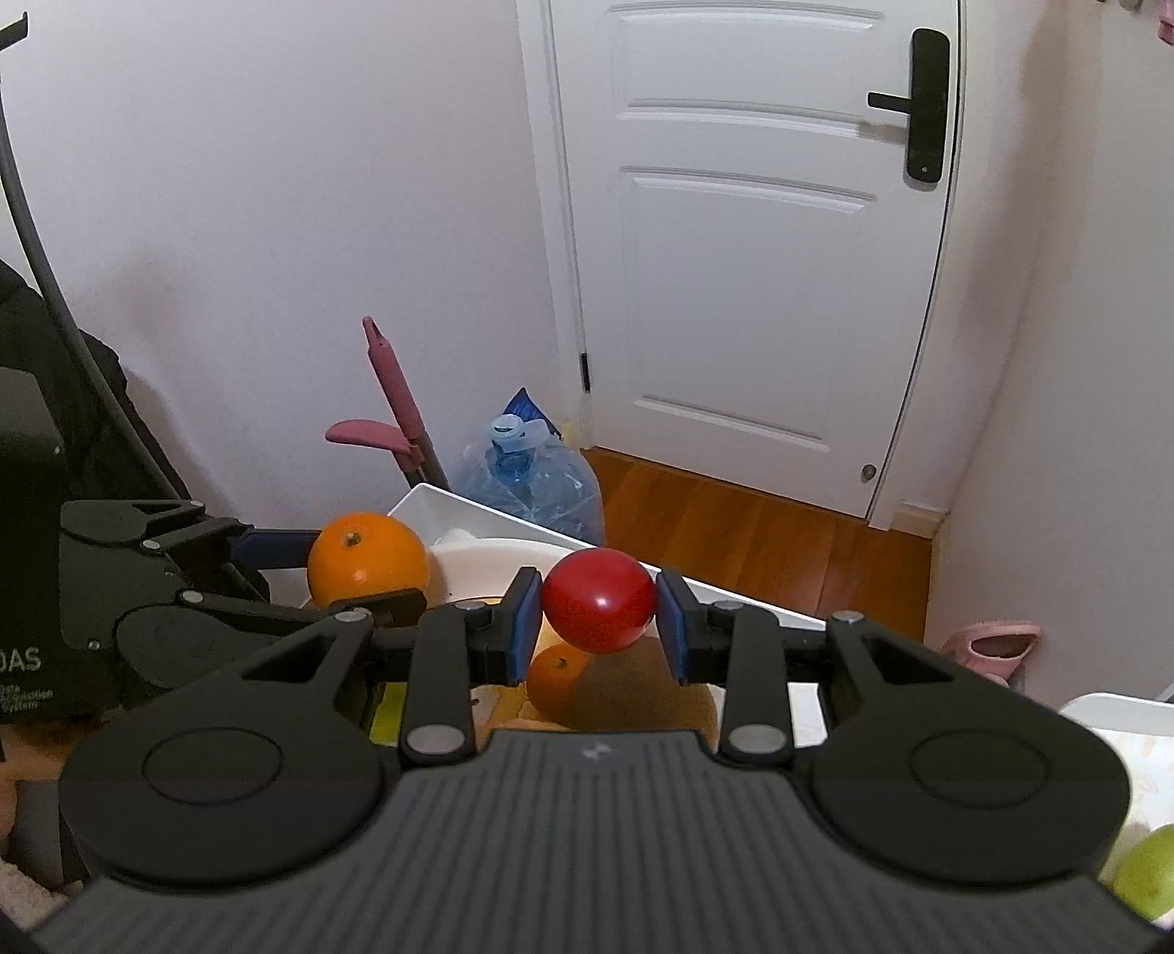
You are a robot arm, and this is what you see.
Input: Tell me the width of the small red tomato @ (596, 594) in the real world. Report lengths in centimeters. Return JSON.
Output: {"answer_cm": 2.8}
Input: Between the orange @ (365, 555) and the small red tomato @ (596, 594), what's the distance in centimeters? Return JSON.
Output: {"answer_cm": 13.0}
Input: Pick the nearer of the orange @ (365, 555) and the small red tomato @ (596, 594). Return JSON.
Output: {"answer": "small red tomato"}
